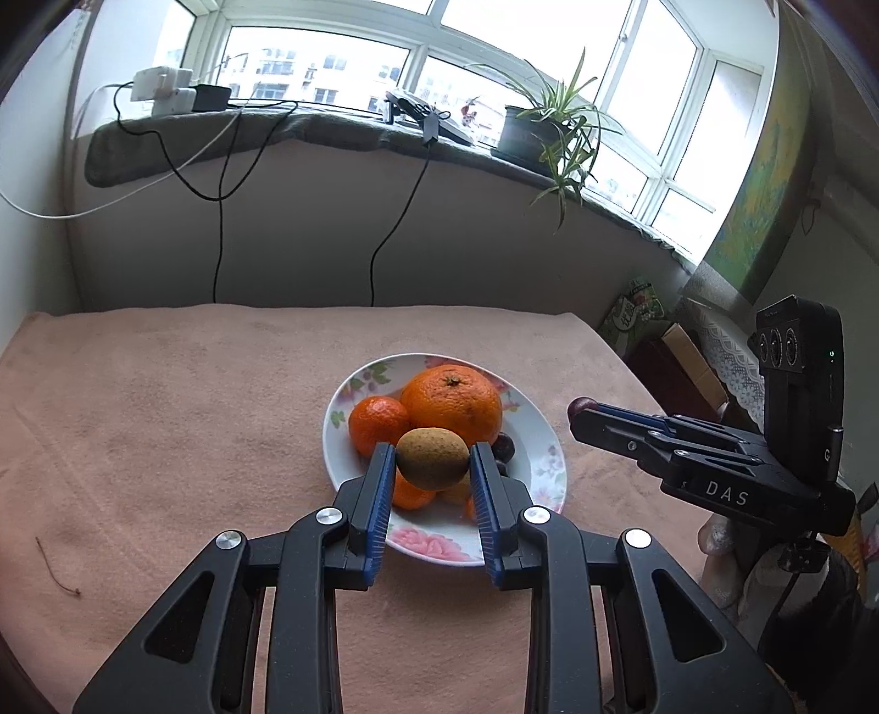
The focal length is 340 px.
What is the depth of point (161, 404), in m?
0.195
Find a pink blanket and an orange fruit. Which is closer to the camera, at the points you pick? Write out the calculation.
Pink blanket: pixel (151, 432), depth ≈ 17.7 cm
Orange fruit: pixel (377, 420), depth ≈ 19.7 cm
Depths: 17.7 < 19.7
Closer: pink blanket
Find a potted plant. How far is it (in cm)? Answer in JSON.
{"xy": [550, 137], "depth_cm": 44.3}
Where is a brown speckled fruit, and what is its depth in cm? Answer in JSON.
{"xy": [432, 457], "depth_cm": 11.5}
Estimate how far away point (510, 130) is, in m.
0.511
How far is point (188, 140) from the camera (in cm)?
25.4
